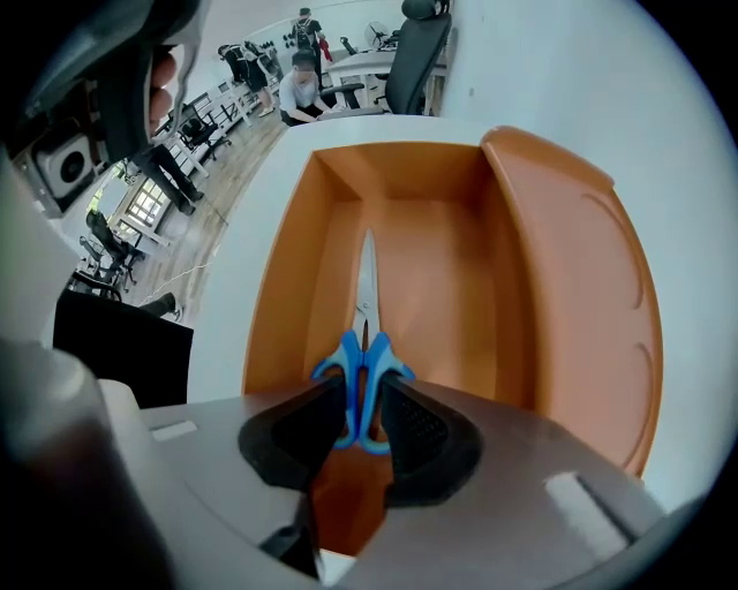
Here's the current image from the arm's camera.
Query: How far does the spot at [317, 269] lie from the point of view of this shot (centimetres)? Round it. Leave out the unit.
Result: 14
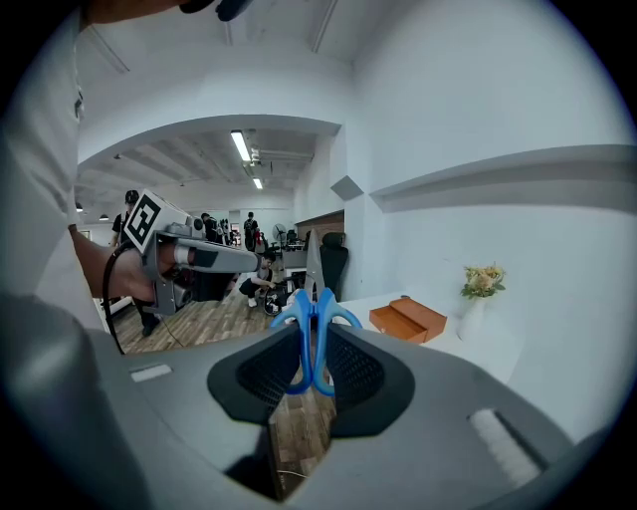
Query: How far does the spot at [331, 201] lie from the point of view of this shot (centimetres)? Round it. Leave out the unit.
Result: 217
